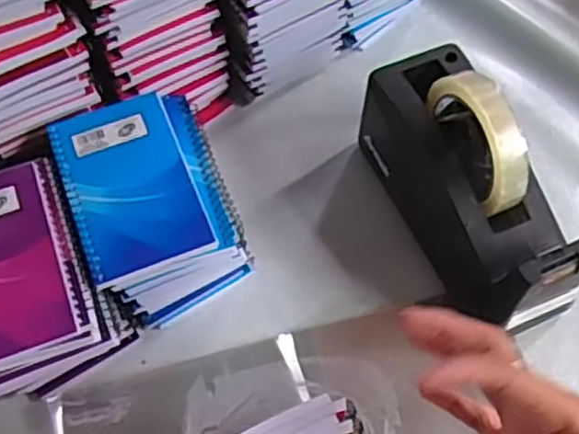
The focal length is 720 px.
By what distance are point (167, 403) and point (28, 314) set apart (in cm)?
12.3

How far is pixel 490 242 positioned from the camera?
488mm

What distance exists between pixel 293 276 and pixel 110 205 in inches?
5.92

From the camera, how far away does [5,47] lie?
1.562ft

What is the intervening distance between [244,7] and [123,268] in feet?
0.713

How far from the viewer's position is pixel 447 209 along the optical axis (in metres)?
0.511

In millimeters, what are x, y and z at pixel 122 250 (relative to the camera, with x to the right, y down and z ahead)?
(-108, 22, 469)

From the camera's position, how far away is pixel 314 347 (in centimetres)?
52.8

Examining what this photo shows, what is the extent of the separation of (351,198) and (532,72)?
8.69 inches

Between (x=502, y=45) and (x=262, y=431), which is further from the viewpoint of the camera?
(x=502, y=45)

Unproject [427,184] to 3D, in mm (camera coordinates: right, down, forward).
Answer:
(100, -24, 525)

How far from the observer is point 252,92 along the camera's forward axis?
24.61 inches

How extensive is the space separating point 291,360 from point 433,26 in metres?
0.360

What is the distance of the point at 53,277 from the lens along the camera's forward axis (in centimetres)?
45.6

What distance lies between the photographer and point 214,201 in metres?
0.493

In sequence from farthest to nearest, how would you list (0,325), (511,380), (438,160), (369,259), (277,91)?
(277,91)
(369,259)
(438,160)
(0,325)
(511,380)

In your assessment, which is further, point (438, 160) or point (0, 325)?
point (438, 160)

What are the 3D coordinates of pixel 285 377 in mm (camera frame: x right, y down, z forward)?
(-3, 115, 517)

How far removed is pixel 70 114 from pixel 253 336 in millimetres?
213

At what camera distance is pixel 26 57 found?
48.4 centimetres

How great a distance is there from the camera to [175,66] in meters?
0.574

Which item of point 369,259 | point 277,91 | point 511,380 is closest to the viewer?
point 511,380

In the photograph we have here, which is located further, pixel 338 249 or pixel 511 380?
pixel 338 249
